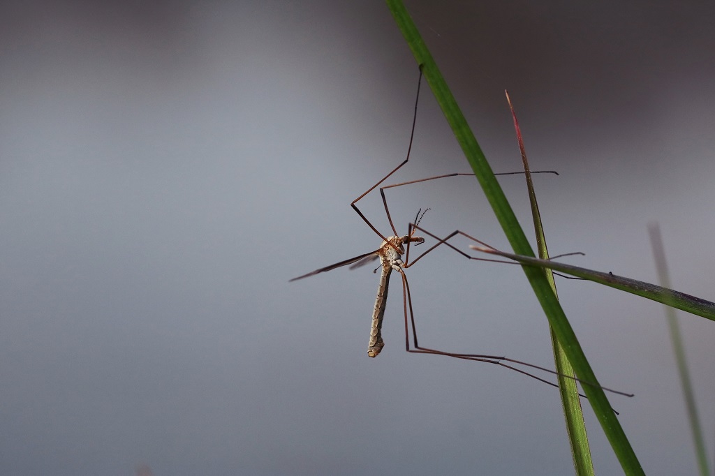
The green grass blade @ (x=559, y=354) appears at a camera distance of 10.2 cm.
